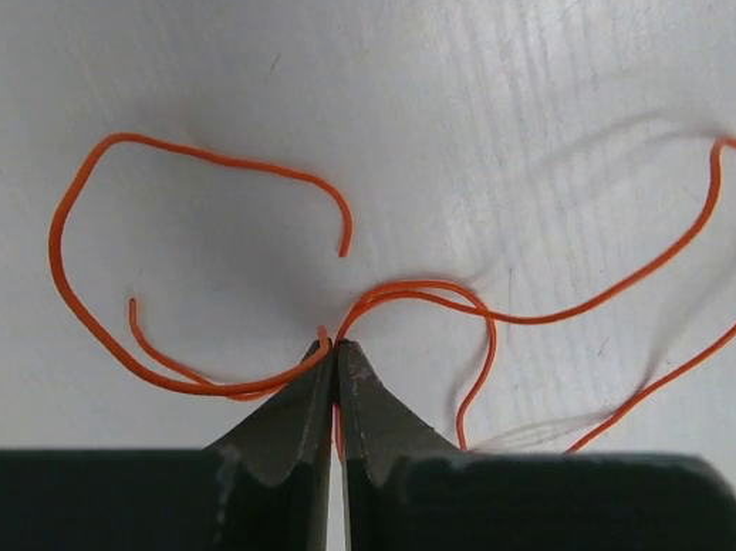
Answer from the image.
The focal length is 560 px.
Q: Compare the surface at x=20, y=543 with the surface at x=452, y=70: which one is closer to the camera?
A: The surface at x=20, y=543
Q: How far does the camera sit from the surface at x=145, y=50? A rough figure will do.
A: 12 cm
Q: Guess how far the surface at x=478, y=334 is from the lens. A rough figure will do.
A: 15 cm
Q: Can you tell if the surface at x=309, y=306 is closer to the camera than the surface at x=725, y=426?
A: Yes
Q: Can you tell if the surface at x=195, y=200 is more than 20 cm away from the camera?
A: No
Q: Between the surface at x=725, y=426 and the surface at x=309, y=306, what's the distance? A rough figure will do.
A: 13 cm
Q: Tell me the distance between the surface at x=452, y=70 and the surface at x=20, y=543. A rough figure will do.
A: 12 cm
Q: Taking depth into account, what's the distance between the surface at x=195, y=200 and the surface at x=478, y=334? A rough figure will do.
A: 8 cm
